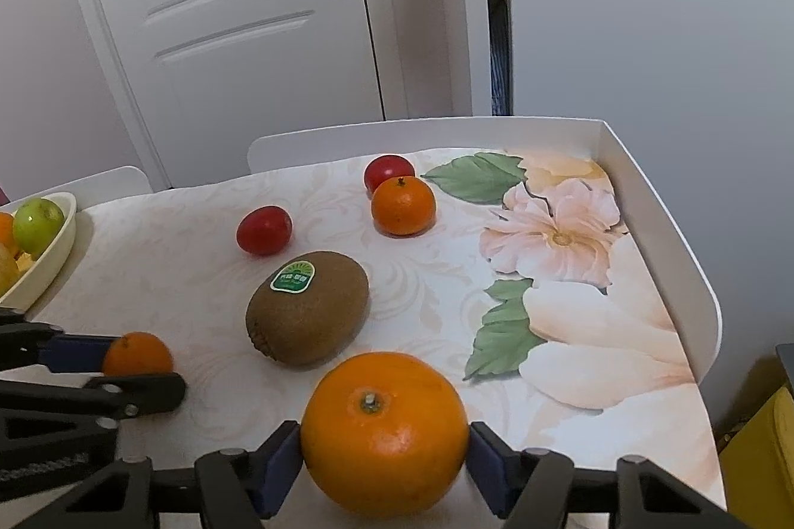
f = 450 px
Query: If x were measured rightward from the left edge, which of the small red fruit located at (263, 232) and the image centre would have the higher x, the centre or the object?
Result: the centre
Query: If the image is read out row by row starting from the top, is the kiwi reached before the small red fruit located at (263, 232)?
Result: no
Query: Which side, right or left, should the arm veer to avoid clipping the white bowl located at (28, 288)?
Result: right
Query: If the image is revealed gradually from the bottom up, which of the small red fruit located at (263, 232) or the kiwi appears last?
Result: the small red fruit
